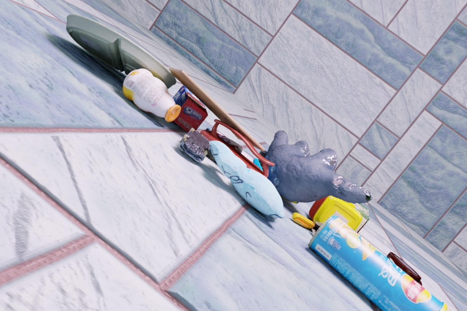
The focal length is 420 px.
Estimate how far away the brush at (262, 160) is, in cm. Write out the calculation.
Edges: (201, 130), (268, 175)
Actual size across the line of sight ≈ 15.0 cm
Apparent size = √((268 - 201)² + (175 - 130)²) = 81 px
Depth = focal length × actual size / apparent size = 420 × 15.0 / 81 = 77.8 cm
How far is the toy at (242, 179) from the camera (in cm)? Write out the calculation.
Edges: (209, 148), (284, 215)
Actual size across the line of sight ≈ 16.3 cm
Apparent size = √((284 - 209)² + (215 - 148)²) = 101 px
Depth = focal length × actual size / apparent size = 420 × 16.3 / 101 = 67.8 cm
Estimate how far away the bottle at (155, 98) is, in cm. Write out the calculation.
Edges: (126, 74), (177, 117)
Actual size across the line of sight ≈ 11.7 cm
Apparent size = √((177 - 126)² + (117 - 74)²) = 67 px
Depth = focal length × actual size / apparent size = 420 × 11.7 / 67 = 73.3 cm
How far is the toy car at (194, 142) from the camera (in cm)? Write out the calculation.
Edges: (183, 136), (207, 154)
Actual size across the line of sight ≈ 5.1 cm
Apparent size = √((207 - 183)² + (154 - 136)²) = 30 px
Depth = focal length × actual size / apparent size = 420 × 5.1 / 30 = 71.4 cm
